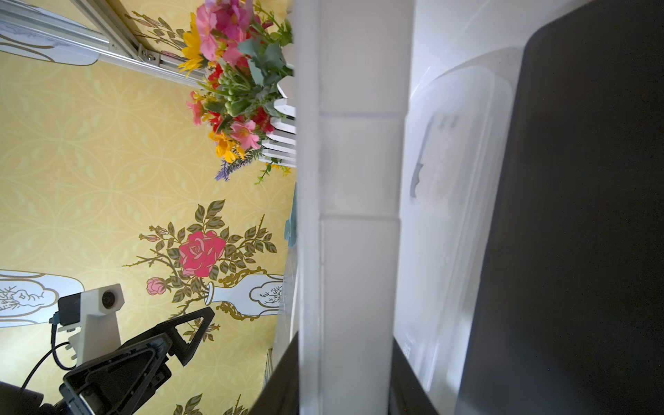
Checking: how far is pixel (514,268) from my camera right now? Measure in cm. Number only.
10.1
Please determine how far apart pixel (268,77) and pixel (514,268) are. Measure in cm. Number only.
21.3
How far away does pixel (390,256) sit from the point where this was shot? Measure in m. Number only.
0.065
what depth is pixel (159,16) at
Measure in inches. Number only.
16.8
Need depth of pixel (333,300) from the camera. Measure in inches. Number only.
2.6
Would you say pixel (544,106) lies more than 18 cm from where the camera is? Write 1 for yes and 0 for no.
0
